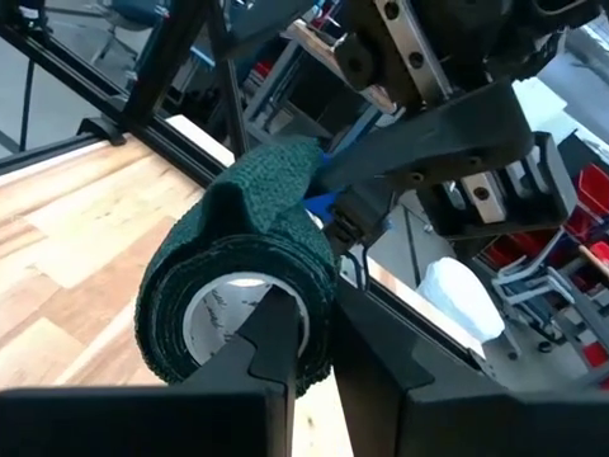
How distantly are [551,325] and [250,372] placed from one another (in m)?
4.179

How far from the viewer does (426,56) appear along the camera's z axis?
159 millimetres

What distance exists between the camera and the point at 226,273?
0.320ft

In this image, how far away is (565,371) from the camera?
3693 millimetres

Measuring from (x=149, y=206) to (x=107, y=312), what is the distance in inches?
7.36

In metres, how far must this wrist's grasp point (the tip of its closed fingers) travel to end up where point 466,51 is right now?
0.113

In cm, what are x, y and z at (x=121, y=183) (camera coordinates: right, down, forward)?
(-23.4, -5.7, 50.6)

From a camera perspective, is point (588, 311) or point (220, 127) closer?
point (220, 127)

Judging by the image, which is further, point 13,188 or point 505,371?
point 505,371

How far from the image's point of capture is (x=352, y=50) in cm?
17.9

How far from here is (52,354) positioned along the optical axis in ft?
0.984

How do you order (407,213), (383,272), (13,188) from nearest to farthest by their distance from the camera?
(13,188)
(383,272)
(407,213)

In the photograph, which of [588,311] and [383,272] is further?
[588,311]

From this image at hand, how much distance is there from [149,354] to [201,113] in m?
2.678

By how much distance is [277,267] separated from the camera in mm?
96

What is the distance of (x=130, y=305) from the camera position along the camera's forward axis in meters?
0.381

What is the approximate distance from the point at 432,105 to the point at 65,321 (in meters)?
0.321

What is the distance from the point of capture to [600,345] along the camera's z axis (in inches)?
122.98

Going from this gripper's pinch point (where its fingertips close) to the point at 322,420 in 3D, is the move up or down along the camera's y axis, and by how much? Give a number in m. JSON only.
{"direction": "down", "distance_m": 0.182}

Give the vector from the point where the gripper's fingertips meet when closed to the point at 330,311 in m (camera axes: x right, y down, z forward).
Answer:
(0.003, 0.000, -0.015)

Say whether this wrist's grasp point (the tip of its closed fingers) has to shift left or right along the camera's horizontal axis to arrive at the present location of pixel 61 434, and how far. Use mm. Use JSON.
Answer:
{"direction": "left", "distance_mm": 23}

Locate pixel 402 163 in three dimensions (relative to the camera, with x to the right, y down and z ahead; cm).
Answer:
(3.0, -2.0, 13.1)

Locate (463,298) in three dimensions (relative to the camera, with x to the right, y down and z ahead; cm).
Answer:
(70.0, 31.2, 186.3)

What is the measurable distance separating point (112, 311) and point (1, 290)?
0.291 feet

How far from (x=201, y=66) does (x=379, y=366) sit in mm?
2628

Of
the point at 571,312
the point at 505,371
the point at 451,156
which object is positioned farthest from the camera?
the point at 571,312

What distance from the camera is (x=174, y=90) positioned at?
8.271 feet
